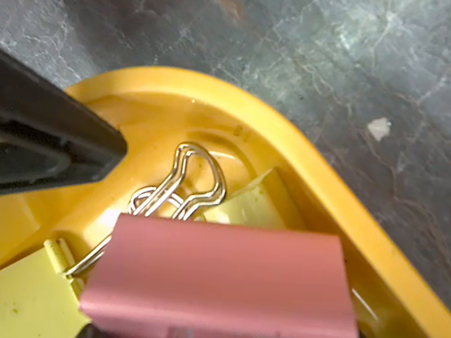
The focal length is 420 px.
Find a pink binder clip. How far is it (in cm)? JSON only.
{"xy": [216, 279], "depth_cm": 8.2}
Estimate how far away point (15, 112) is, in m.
0.07
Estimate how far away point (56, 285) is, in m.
0.15
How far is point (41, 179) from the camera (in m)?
0.10
